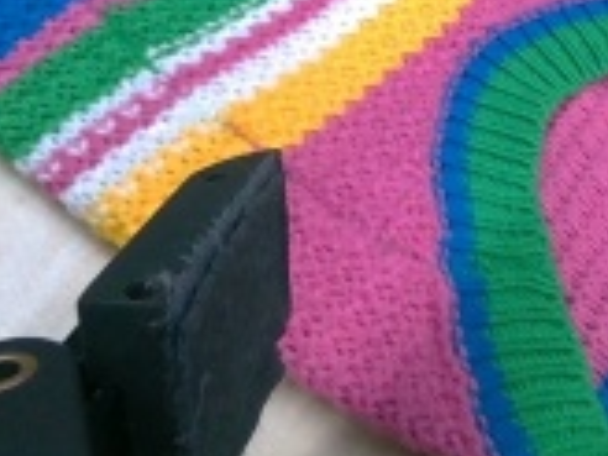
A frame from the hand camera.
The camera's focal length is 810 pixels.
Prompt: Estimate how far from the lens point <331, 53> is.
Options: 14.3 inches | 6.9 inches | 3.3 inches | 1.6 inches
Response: 6.9 inches

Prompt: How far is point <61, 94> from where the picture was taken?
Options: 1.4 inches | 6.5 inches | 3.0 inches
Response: 6.5 inches

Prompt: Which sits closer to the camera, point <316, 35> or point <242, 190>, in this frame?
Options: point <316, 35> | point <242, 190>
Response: point <242, 190>

